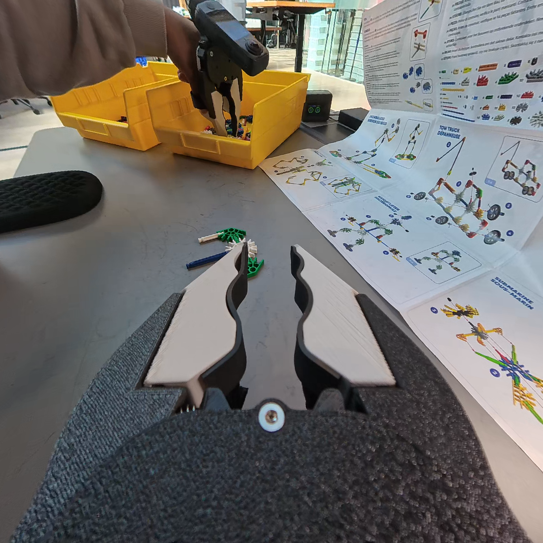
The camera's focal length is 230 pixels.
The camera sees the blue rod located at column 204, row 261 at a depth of 26 cm.
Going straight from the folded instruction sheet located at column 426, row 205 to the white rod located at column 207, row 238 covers 32 cm.
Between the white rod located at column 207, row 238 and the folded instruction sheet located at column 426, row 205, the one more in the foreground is the white rod.
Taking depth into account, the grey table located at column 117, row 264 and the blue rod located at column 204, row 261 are 10 cm apart.
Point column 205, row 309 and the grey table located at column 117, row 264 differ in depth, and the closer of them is point column 205, row 309.
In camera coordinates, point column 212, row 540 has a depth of 4 cm.
